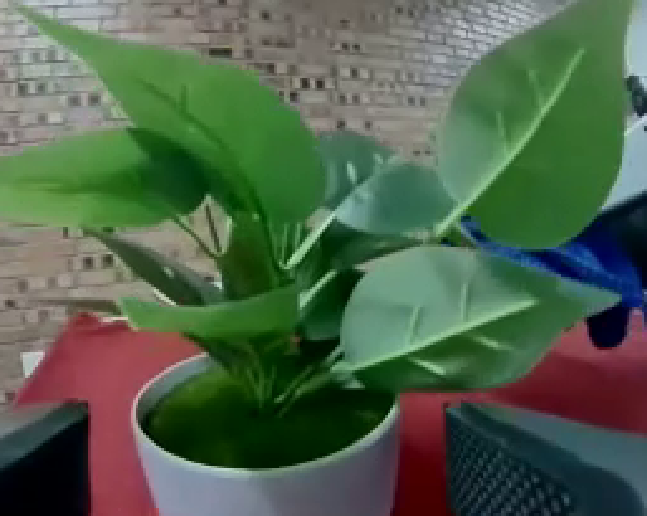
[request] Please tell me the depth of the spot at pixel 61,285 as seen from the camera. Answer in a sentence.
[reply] The distance between the lens and the spot at pixel 61,285 is 1.35m.
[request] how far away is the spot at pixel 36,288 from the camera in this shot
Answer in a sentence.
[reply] The camera sees the spot at pixel 36,288 at a depth of 1.30m.
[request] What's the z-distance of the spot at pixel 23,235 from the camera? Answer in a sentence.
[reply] From where the picture was taken, the spot at pixel 23,235 is about 1.27m away.
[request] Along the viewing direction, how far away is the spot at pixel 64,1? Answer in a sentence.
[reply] Measured from the camera, the spot at pixel 64,1 is 1.22m away.
